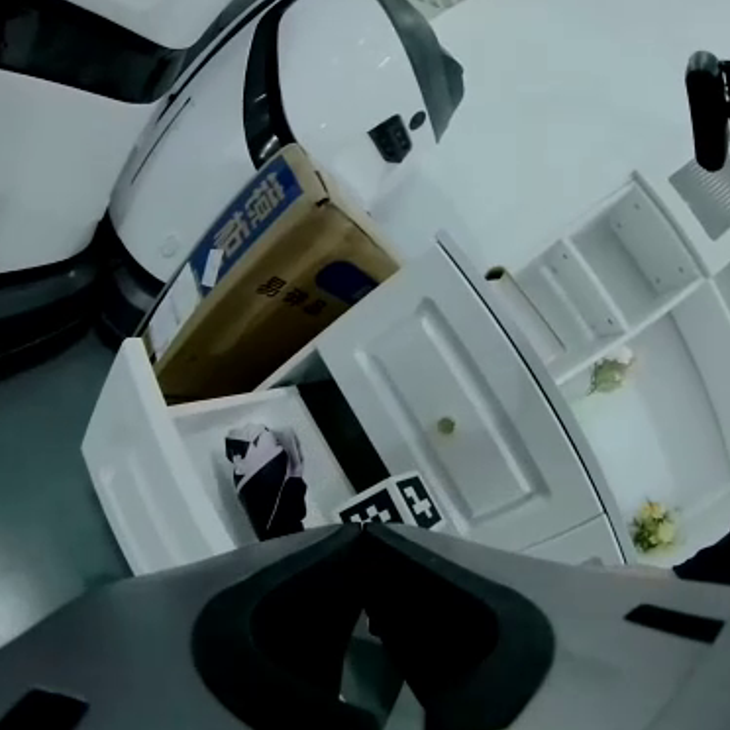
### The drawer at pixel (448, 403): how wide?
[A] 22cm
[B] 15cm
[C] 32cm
A

